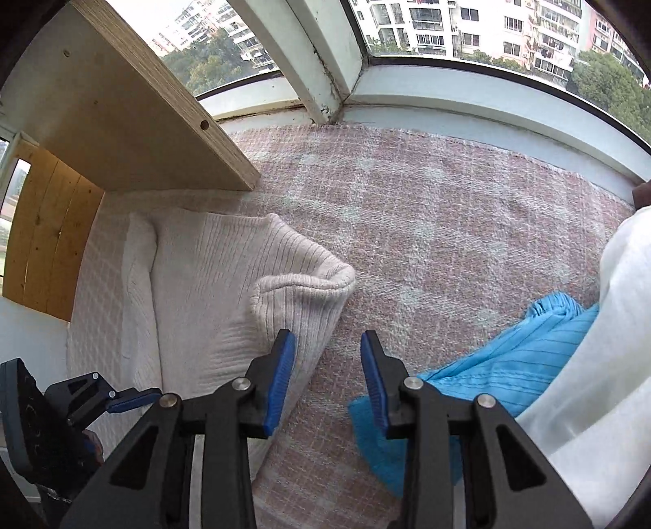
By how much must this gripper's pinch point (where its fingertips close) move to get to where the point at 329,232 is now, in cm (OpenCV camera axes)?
(0.1, -6.1, 2.8)

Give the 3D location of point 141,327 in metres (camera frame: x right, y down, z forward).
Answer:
(-0.197, 0.059, 0.210)

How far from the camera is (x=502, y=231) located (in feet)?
0.386

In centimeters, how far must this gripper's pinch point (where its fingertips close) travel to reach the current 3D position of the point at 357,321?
2.1

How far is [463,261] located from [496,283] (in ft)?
0.076

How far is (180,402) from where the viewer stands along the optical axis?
0.068m

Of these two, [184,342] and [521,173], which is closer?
[521,173]

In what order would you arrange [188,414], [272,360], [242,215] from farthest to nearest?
[242,215] > [272,360] > [188,414]

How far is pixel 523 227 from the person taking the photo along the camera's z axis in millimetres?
113

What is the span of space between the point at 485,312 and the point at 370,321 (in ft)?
0.214

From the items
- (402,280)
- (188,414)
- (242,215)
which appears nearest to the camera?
(188,414)

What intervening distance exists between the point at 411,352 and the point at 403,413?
6.3 centimetres

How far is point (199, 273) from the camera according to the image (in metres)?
0.196

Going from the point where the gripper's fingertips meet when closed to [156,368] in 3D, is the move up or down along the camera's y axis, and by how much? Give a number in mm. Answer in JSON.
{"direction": "down", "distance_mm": 62}

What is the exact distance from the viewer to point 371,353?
0.319 ft

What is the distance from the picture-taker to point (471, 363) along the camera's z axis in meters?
0.097

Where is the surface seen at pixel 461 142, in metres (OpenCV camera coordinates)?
(0.092, -0.088, 0.135)

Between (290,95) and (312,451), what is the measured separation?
0.276 meters

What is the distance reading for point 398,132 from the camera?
0.503 ft

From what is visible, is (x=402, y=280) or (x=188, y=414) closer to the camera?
(x=188, y=414)

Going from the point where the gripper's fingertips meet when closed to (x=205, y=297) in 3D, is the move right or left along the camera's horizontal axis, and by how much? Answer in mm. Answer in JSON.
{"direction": "left", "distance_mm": 99}

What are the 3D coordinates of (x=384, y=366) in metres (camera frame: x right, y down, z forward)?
(0.022, 0.036, 0.088)

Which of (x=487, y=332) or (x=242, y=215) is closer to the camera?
(x=487, y=332)

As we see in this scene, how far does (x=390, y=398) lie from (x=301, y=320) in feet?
0.217

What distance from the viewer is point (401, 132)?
152 millimetres

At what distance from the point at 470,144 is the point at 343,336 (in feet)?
0.497

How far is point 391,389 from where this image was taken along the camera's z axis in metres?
0.076
